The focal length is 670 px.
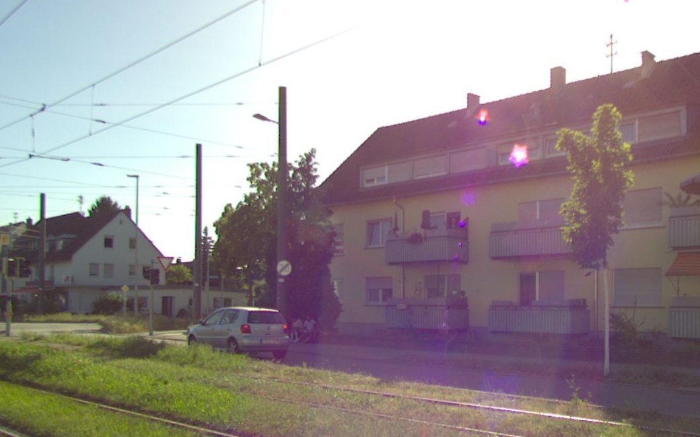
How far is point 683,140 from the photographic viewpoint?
71.9 ft

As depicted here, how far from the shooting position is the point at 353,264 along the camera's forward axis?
111 ft

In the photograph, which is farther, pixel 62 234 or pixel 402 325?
pixel 62 234

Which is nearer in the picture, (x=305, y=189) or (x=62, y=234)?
(x=305, y=189)

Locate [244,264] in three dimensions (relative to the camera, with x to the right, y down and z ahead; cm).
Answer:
(-875, 384, 5852)

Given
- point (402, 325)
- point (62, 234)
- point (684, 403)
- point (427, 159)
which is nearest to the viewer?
point (684, 403)

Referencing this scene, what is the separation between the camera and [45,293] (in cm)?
7213

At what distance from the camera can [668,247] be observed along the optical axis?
20.4 m

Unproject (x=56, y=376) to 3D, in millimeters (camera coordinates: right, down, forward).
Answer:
(-5133, 2748, 12490)

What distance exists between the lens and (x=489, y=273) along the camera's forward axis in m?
27.3

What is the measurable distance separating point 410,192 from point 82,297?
1951 inches

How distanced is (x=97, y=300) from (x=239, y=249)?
21576 mm

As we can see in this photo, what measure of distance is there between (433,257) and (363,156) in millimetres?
12465

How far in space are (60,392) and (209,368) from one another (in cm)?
422

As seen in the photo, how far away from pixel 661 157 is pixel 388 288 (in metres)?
14.2

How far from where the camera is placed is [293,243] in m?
31.5

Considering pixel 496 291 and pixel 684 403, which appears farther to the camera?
pixel 496 291

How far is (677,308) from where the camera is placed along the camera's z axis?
19.9 m

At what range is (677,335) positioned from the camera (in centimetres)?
1982

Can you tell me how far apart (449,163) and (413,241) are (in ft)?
13.3

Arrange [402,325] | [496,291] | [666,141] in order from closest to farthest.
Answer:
[666,141], [496,291], [402,325]

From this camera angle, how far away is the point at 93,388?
11.3m

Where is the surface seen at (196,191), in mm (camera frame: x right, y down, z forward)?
(-8173, -1375, 38441)
